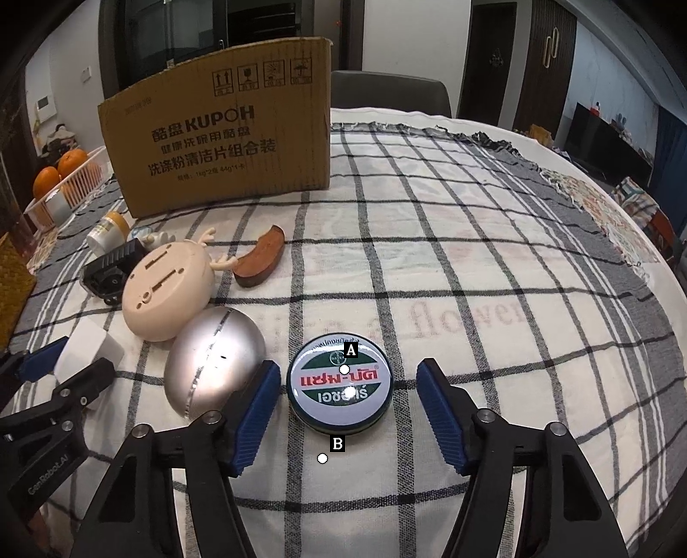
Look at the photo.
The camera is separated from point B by four inches.
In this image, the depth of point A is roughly four inches.
